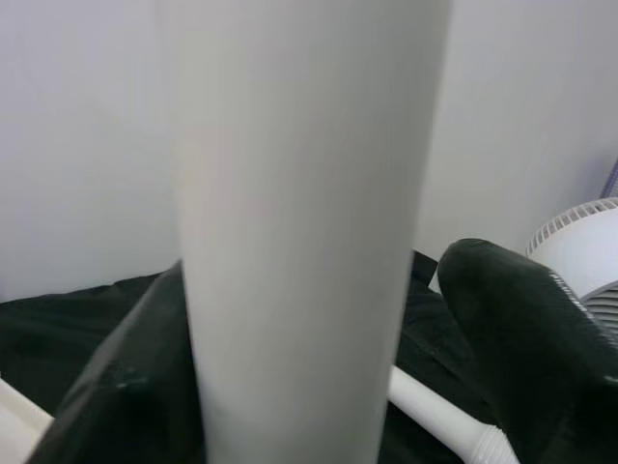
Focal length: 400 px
[request] Give the depth of the surface at (210, 432) relative to the camera.
[reply] About 6.1 centimeters.
[request] Depth-wise, which is further back, the surface at (312, 443) or the surface at (109, 283)?
[reply] The surface at (109, 283).
[request] Distance of the surface at (176, 375) relative to the surface at (286, 448)?
[reply] About 2.1 centimeters.
[request] Taking depth into account, what's the distance between the surface at (312, 443) and the surface at (109, 283)?
[reply] About 50.9 centimeters.
[request] How far is the surface at (210, 432) to the surface at (322, 432)?
[reply] About 1.7 centimeters.
[request] Could you estimate how far the surface at (286, 448) is from the camera?
[reply] About 6.1 centimeters.
[request] Depth to the surface at (176, 375), please.
[reply] About 5.5 centimeters.
